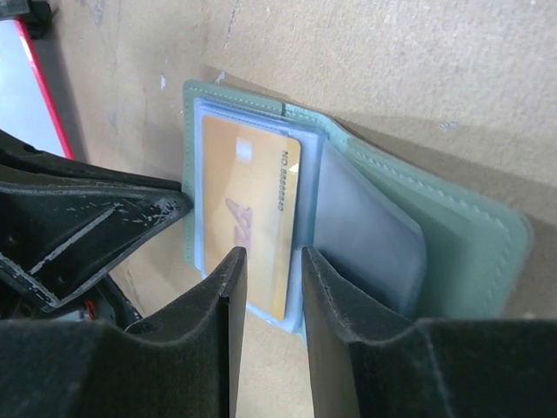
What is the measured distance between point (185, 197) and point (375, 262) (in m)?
0.11

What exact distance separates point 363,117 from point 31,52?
307mm

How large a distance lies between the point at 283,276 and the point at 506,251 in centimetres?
8.7

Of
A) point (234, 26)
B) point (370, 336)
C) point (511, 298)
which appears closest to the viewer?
point (370, 336)

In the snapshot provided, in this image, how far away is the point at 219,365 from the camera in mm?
78

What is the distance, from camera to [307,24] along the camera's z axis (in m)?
0.13

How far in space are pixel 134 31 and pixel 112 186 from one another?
102mm

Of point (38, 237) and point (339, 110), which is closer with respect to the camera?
point (339, 110)

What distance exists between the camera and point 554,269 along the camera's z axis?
0.10 meters

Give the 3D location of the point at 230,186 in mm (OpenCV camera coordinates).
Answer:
(-22, -10, 171)

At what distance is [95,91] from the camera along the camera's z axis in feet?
0.94

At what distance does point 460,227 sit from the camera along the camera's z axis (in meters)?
0.11

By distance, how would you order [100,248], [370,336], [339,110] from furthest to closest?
1. [100,248]
2. [339,110]
3. [370,336]

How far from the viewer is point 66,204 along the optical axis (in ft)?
0.58

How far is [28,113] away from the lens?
0.33m

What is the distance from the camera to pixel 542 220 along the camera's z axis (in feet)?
0.32

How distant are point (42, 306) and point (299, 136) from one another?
14.9 cm

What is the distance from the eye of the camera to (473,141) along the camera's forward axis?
10.5cm

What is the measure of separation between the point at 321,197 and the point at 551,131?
73 millimetres

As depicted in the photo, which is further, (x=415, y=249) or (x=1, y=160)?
(x=1, y=160)

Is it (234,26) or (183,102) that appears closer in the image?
(234,26)

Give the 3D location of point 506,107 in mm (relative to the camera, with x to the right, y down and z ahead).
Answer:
(58, -26, 97)

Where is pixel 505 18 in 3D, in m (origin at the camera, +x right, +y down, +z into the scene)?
(0.055, -0.046, 0.093)
